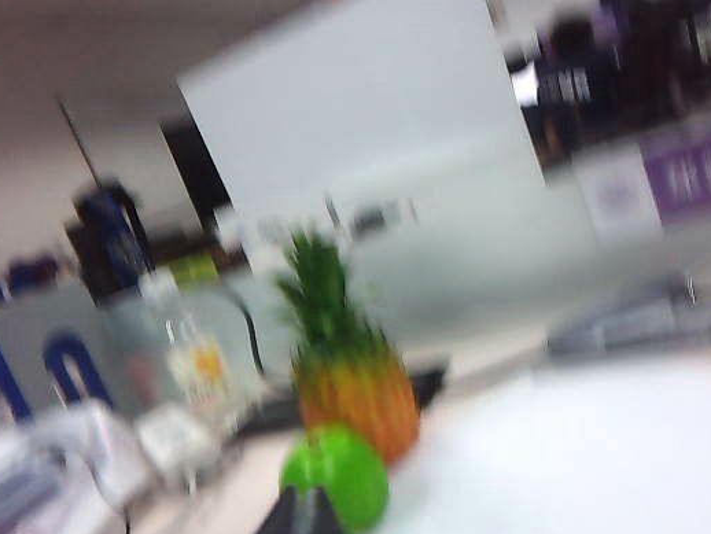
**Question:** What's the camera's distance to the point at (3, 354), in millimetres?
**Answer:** roughly 777 millimetres

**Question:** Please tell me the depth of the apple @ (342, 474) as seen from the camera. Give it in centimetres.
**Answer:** roughly 44.2 centimetres

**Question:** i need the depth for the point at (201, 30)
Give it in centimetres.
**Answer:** roughly 512.0 centimetres

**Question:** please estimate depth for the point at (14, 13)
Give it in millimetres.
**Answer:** roughly 4223 millimetres

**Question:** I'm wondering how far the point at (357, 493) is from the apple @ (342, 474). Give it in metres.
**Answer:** roughly 0.017 metres

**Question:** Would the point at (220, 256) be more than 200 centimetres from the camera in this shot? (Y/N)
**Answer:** N

